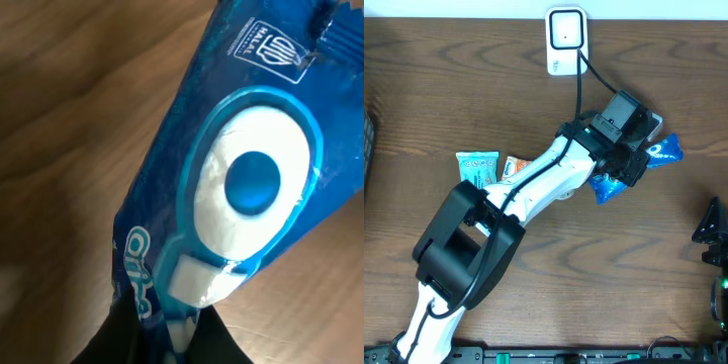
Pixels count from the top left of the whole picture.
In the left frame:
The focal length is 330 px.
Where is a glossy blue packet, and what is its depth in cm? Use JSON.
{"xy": [257, 182], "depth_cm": 6.1}
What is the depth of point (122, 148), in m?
0.167
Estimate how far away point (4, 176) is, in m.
0.150
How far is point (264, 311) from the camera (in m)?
0.183
